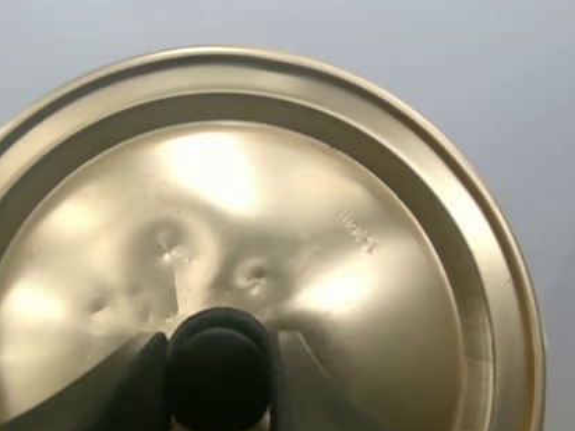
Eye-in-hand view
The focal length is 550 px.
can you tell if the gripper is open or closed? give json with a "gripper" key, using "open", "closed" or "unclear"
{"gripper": "unclear"}
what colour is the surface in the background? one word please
grey
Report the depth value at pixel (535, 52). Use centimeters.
49.5
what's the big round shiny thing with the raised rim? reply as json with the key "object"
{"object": "metal lid"}
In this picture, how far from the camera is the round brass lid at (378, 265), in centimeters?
14.9
